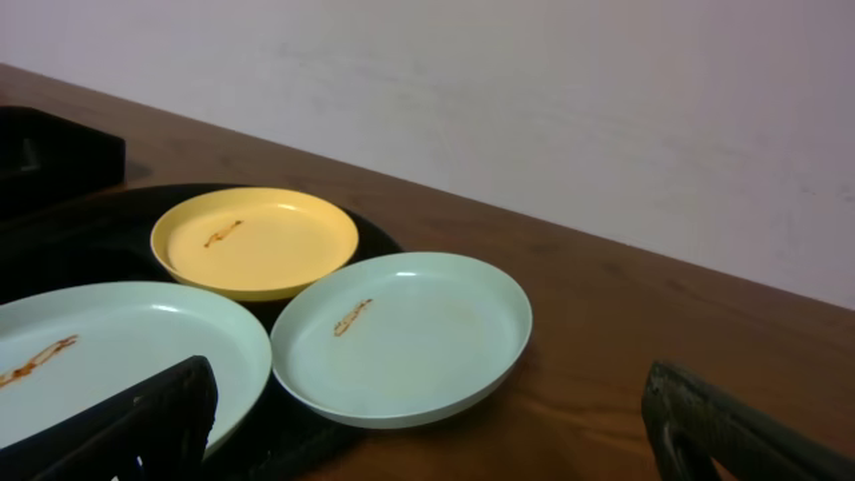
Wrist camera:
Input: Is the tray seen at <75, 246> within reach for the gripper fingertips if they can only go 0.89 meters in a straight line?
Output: Yes.
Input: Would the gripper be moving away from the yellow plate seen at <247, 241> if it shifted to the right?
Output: Yes.
